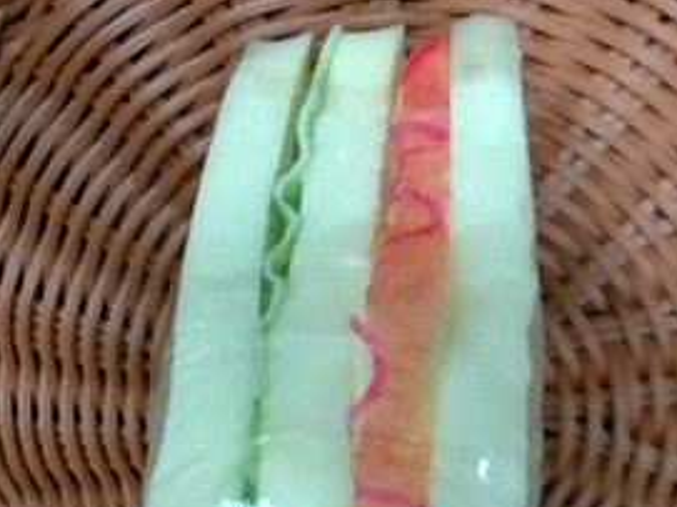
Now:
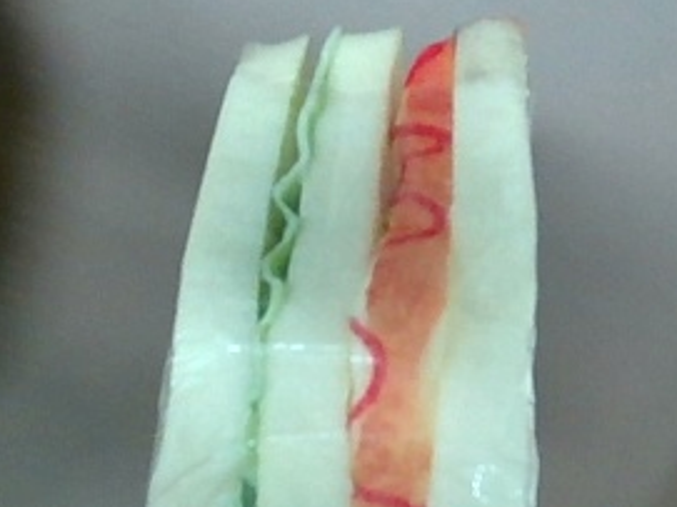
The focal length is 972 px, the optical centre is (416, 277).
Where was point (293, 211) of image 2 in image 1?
moved
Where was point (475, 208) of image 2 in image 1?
moved
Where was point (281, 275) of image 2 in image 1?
moved
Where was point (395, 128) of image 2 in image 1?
moved
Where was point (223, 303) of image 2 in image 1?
moved
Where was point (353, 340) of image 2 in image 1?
moved
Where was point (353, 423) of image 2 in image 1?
moved
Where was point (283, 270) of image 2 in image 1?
moved
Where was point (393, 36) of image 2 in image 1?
moved
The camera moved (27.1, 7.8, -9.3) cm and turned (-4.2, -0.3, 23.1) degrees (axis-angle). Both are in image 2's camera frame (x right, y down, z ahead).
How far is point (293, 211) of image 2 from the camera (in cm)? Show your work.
Same point in image 1: it moved, so can't triangulate
Depth ≈ 13.9 cm
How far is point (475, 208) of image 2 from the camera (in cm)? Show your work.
Same point in image 1: it moved, so can't triangulate
Depth ≈ 13.8 cm
